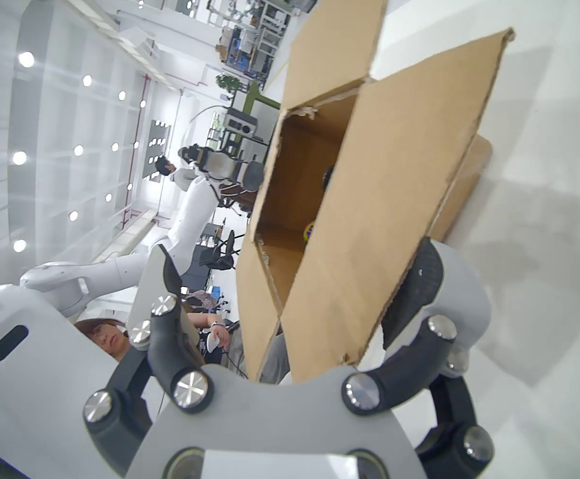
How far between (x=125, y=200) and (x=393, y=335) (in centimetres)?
778.8

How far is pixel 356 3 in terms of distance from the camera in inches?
7.37

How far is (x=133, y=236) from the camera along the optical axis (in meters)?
5.776

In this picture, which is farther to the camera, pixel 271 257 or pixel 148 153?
pixel 148 153

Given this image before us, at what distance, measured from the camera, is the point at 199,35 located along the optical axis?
4.575m

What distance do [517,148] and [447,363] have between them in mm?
244

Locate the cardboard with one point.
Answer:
(395,182)

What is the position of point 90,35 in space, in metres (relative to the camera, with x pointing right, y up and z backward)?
(-3.947, 4.031, -3.847)

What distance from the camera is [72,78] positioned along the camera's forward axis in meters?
3.796

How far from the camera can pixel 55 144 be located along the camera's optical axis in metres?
3.855

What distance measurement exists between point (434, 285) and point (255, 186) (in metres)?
0.397

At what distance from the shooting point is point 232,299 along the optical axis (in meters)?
3.801

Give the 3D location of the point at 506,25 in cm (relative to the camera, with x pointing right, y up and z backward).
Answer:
(24.8, 24.3, -21.7)

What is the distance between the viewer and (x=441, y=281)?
0.250ft

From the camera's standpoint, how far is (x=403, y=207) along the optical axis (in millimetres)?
106

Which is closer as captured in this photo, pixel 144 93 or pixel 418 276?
pixel 418 276

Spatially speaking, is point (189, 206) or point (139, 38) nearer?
point (189, 206)

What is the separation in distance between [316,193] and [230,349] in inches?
34.57
